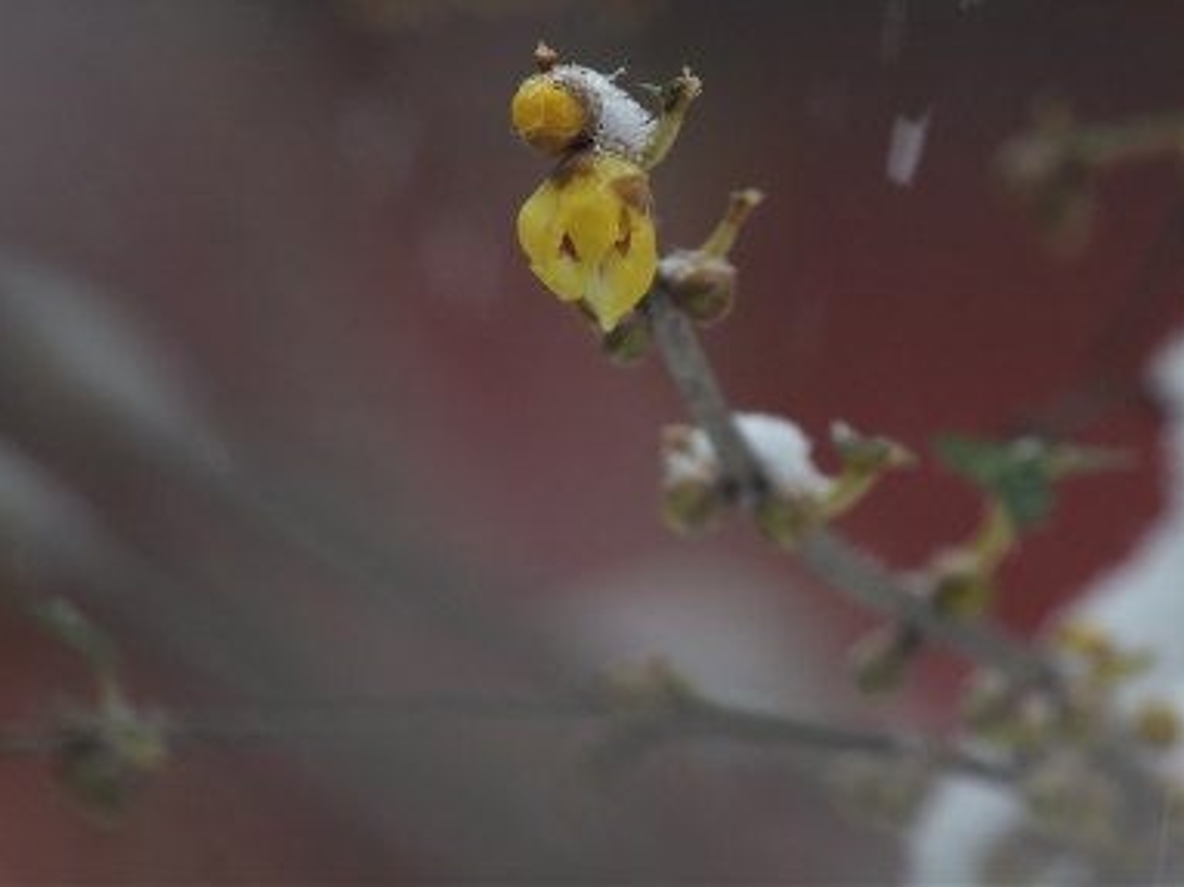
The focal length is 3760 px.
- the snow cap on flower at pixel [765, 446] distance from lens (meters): 0.348
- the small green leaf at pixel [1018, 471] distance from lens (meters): 0.385
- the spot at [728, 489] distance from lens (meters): 0.346
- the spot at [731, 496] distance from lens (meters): 0.346
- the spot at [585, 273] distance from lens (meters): 0.298
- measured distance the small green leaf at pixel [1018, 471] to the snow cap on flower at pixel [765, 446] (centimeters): 4.6
